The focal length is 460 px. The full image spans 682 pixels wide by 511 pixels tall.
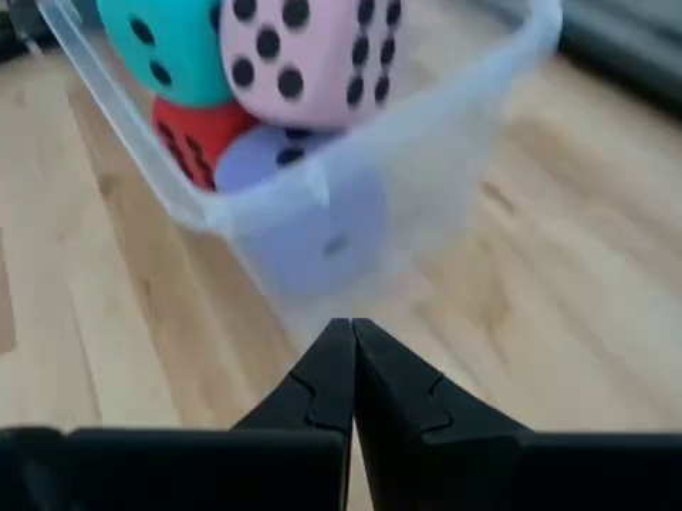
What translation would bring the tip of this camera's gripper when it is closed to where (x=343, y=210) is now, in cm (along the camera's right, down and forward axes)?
(-0.2, -4.3, 14.3)

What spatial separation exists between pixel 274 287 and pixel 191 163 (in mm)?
114

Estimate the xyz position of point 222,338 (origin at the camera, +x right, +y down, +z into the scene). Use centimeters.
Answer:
(-7.7, 5.4, 29.5)

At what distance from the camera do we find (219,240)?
1.113 feet

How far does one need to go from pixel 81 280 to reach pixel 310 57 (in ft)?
0.782

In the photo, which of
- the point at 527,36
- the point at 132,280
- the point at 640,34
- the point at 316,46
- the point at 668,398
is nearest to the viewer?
the point at 527,36

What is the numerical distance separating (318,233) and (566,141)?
223mm

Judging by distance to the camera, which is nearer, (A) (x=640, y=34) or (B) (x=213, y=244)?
(B) (x=213, y=244)

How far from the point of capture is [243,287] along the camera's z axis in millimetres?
315

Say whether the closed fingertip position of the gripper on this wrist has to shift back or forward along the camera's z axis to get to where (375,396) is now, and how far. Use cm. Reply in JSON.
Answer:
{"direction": "back", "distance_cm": 3.0}

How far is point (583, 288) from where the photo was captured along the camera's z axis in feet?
0.959

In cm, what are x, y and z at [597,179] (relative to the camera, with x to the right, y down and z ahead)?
(18.0, -5.4, 33.8)

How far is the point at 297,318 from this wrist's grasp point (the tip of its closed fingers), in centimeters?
19.3

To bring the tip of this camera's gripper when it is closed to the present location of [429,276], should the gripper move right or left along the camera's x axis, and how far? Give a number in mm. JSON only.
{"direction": "right", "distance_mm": 55}

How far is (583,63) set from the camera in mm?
403

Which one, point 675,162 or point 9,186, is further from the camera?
point 9,186

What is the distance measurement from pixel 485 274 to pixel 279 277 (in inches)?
5.18

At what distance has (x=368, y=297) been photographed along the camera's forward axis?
11.89 inches

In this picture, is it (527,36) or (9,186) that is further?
(9,186)

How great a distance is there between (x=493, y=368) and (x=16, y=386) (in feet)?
0.990

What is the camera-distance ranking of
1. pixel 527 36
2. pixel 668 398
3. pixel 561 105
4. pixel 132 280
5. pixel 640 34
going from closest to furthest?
pixel 527 36
pixel 668 398
pixel 132 280
pixel 561 105
pixel 640 34

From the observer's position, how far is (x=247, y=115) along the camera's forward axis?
289 mm

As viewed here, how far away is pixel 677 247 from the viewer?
302 mm

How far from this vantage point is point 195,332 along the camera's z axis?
0.299 meters

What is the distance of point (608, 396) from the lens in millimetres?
256

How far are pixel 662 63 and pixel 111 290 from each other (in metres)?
0.455

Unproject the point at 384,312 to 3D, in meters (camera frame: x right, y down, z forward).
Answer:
(0.027, 0.036, 0.295)
